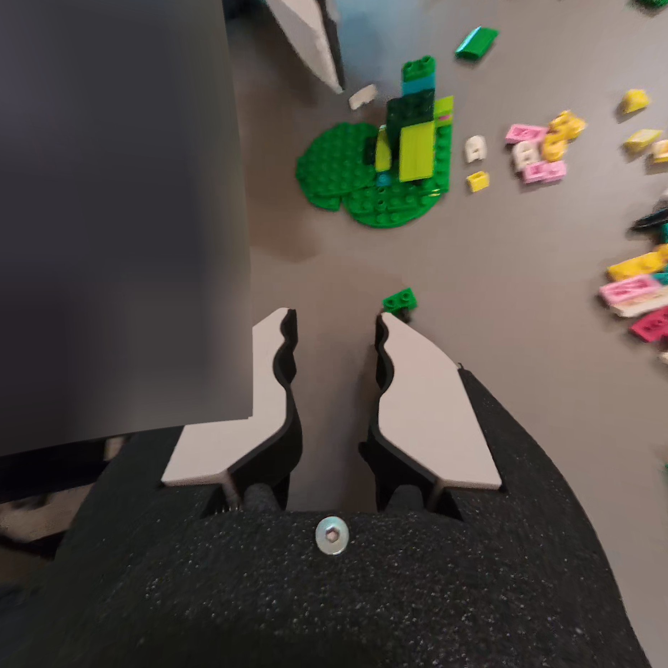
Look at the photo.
Q1. is the camera less than 40cm away from the small green brick near (x=400, y=299)
Yes or no?
A1. yes

Q2. Seen from the camera, which is farther off, the point at (x=625, y=106) or the point at (x=651, y=330)?
A2. point at (x=625, y=106)

Q3. Is the point at (x=24, y=516) or is the point at (x=647, y=636) the farther one from the camera?
A3. point at (x=24, y=516)

Q4. What is the Euclidean distance between the point at (x=621, y=37) and the small green brick near (x=400, y=299)? (Unit: cm) Number only.
A4. 17.0

Q5. Is the point at (x=336, y=173) nearer than 30cm to the camera or not? Yes or no?
A5. yes

Q6. How long would a straight line from the point at (x=651, y=330) to the point at (x=625, y=106) be? (Unit: cm) Number only.
A6. 10.8

